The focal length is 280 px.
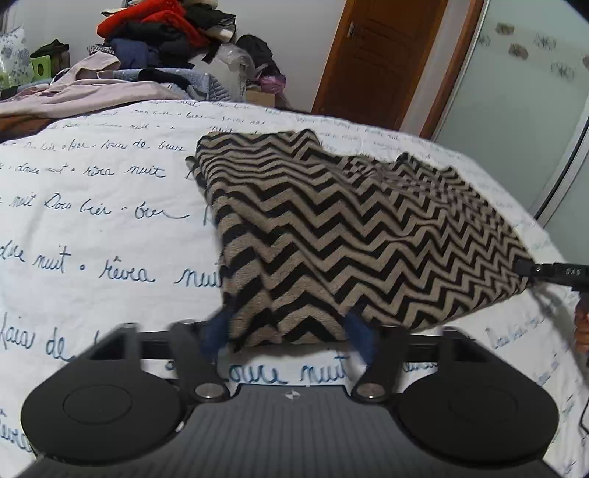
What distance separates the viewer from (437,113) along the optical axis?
1.206 metres

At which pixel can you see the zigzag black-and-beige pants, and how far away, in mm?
[350,228], 231 mm

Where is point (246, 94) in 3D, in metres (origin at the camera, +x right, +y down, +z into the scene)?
(-0.300, -1.044, 1.669)

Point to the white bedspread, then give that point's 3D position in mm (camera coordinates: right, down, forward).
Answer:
[110, 228], at (-149, -15, 193)

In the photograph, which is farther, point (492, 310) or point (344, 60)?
point (344, 60)

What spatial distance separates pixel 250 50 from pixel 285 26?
0.401 m

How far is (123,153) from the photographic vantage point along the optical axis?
0.274 metres

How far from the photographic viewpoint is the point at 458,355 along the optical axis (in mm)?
78

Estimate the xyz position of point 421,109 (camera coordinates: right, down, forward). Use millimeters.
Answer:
(1207, -1258, 2077)

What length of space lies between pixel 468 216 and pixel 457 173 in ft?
0.512

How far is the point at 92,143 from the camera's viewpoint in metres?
0.278

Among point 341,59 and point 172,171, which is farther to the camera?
point 341,59

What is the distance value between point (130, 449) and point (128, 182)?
0.862ft

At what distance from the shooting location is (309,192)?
234mm

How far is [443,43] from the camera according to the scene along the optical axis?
1.628 metres

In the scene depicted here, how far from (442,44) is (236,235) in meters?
2.679

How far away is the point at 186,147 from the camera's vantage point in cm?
31.1

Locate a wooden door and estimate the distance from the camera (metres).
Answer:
(383,59), 1.866 metres

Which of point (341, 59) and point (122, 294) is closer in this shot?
point (122, 294)

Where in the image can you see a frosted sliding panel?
(515, 92)

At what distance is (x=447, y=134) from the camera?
1.203 m
